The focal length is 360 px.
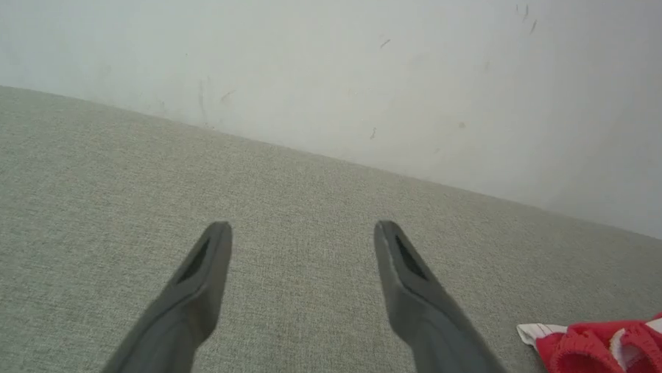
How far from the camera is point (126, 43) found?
48.5 cm

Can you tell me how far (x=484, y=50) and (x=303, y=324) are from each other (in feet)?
1.461

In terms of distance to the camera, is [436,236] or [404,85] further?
[404,85]

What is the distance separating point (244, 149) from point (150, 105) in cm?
24.6

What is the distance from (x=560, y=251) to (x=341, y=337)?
280 mm

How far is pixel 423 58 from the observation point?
19.71 inches

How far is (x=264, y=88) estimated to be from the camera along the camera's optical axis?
0.523m

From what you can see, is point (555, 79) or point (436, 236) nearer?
point (436, 236)

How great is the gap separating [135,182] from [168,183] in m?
0.025

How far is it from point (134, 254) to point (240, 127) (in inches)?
14.26

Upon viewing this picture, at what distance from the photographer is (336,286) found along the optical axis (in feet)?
0.802

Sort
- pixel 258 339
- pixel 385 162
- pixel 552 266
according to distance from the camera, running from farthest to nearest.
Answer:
pixel 385 162 > pixel 552 266 > pixel 258 339

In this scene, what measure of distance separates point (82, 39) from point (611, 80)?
0.747 meters

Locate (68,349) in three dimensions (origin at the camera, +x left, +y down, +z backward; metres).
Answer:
(0.127, 0.079, -0.168)

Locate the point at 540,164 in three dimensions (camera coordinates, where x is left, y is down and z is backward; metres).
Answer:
(-0.337, -0.036, -0.595)

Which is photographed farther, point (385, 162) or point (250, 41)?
point (385, 162)

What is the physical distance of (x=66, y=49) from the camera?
488 millimetres

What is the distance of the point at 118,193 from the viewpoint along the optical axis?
0.266 meters

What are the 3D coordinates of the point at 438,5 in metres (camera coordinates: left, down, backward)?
(-0.137, -0.231, -0.463)

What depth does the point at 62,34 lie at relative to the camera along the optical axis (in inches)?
18.71

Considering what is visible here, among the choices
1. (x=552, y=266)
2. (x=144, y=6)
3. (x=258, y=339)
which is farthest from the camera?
(x=144, y=6)

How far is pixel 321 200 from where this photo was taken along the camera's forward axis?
0.329m

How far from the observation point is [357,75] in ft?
1.685
